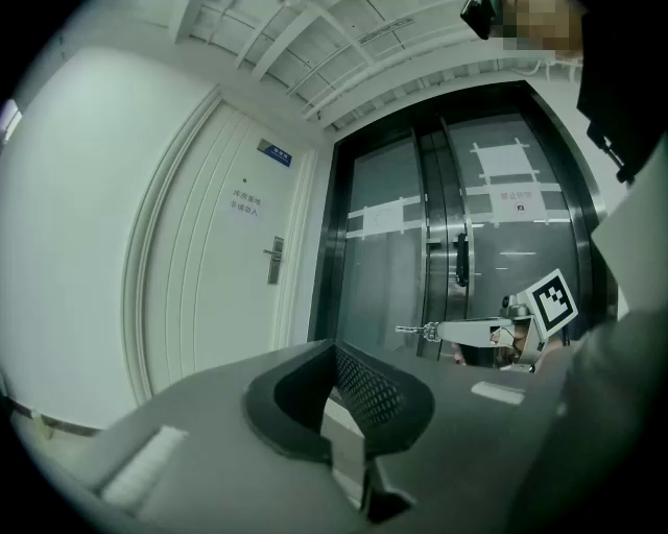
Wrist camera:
[request] Let me know the depth of pixel (231, 256). Give it in centimetres.
[reply] Pixel (231, 256) sits about 85.6 centimetres away.
[request] Let me know the depth of pixel (259, 338). Give it in centimetres.
[reply] Pixel (259, 338) sits about 96.8 centimetres away.
[request] Let me know the depth of pixel (332, 221). Give it in centimetres.
[reply] Pixel (332, 221) sits about 136.4 centimetres away.
[request] Let me know the depth of pixel (269, 162). Give it in centimetres.
[reply] Pixel (269, 162) sits about 101.1 centimetres away.
[request] Let me know the depth of pixel (406, 202). Give it in centimetres.
[reply] Pixel (406, 202) sits about 101.4 centimetres away.
[request] Let me know the depth of pixel (390, 250). Give it in centimetres.
[reply] Pixel (390, 250) sits about 104.0 centimetres away.
[request] How much distance lies between pixel (332, 221) and pixel (390, 250), point to point in centimetres?
[reply] Approximately 59.3 centimetres.
